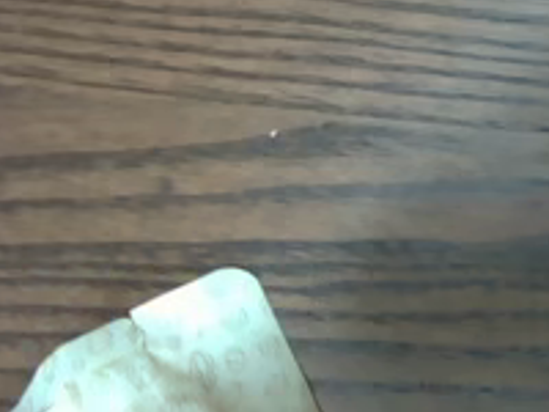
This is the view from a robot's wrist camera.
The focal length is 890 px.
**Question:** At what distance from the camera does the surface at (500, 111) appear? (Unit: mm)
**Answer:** 179

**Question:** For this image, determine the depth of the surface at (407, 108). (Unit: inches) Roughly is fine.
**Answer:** 7

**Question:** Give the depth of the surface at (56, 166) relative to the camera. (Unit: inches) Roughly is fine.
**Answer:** 9

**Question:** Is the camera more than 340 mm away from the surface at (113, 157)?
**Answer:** Nope

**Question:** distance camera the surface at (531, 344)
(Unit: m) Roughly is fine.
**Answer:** 0.18

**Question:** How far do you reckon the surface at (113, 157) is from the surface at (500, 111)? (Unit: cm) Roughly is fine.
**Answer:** 9

